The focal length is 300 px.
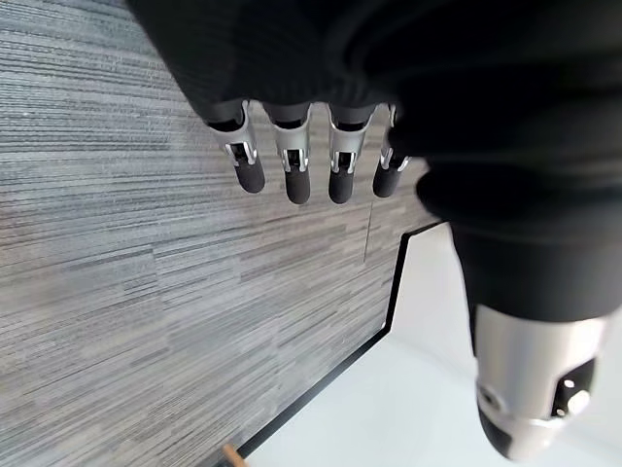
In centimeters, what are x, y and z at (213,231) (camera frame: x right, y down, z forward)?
(-24.6, -4.7, 71.8)

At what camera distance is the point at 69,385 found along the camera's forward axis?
23.16 inches

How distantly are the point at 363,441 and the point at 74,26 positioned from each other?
4.346ft

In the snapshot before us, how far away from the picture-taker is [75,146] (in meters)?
0.484

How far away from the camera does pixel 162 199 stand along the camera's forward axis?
61.2 centimetres

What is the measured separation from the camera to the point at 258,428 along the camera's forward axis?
3.570 ft

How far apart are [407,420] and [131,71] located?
135.0 centimetres

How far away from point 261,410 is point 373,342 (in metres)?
0.715

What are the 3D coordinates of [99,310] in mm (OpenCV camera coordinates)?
(-420, 115, 588)

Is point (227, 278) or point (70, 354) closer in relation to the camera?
point (70, 354)

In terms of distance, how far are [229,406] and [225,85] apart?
3.437 ft

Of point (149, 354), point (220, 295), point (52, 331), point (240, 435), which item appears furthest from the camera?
point (240, 435)

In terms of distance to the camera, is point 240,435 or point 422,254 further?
point 422,254

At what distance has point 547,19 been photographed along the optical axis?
0.040 meters

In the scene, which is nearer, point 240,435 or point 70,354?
point 70,354

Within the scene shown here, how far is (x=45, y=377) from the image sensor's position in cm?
55.2

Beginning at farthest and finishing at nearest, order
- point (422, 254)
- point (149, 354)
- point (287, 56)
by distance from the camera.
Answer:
1. point (422, 254)
2. point (149, 354)
3. point (287, 56)

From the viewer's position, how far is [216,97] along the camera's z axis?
82 mm

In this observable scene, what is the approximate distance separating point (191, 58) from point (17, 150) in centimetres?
55.3

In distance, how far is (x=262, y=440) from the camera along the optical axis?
108.4 cm

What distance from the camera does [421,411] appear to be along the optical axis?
1233mm

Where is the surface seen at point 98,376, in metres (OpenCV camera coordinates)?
(-0.449, 0.256, 0.625)

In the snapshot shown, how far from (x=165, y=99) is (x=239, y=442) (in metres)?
1.040
